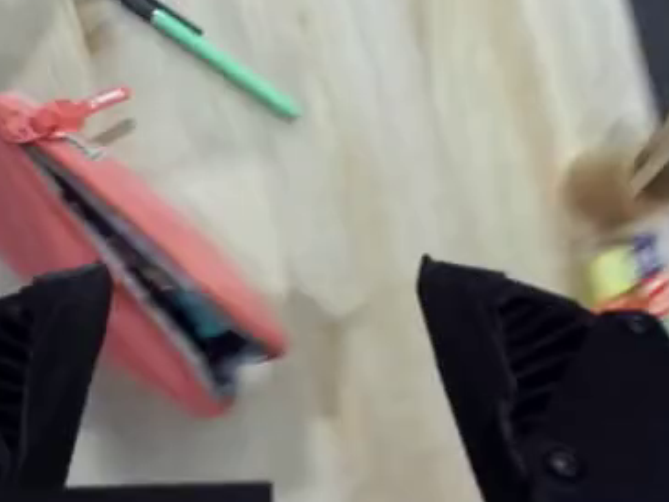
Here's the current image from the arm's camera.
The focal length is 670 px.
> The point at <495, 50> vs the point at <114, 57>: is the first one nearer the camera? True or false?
false
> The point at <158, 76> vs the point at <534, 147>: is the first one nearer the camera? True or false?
true
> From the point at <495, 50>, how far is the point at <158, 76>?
around 9.8 in
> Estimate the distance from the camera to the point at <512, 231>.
around 20.2 in
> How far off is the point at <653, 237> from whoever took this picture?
around 20.6 in
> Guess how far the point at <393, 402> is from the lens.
around 18.8 in
